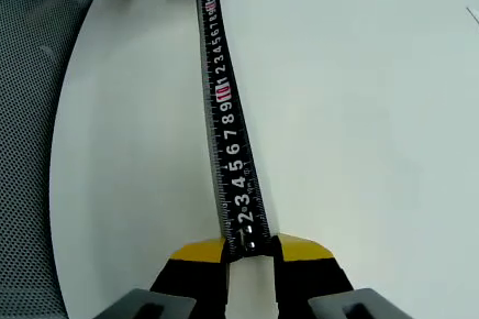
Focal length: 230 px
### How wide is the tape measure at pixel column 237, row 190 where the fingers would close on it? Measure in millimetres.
roughly 25 millimetres

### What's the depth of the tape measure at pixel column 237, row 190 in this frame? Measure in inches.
roughly 4.9 inches

